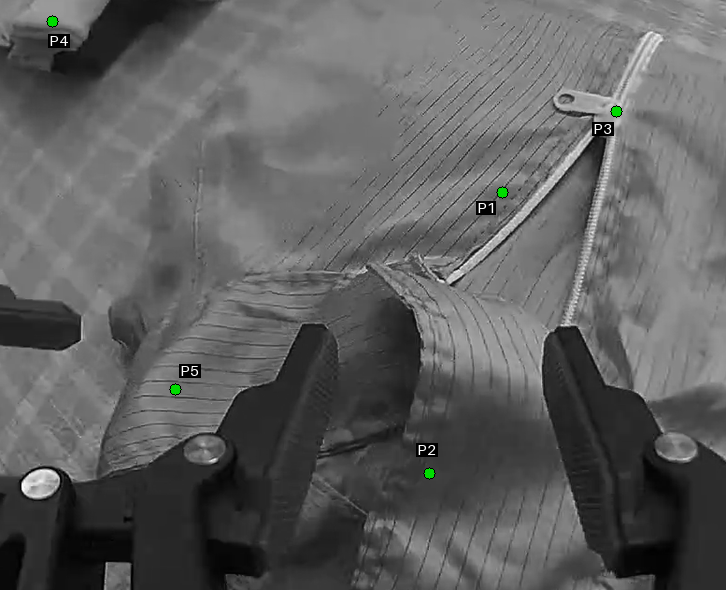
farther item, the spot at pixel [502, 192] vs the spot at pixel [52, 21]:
The spot at pixel [52, 21].
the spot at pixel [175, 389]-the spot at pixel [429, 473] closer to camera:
The spot at pixel [429, 473].
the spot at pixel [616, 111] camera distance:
18.5 centimetres.
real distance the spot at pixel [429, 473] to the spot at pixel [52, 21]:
33.0 centimetres.
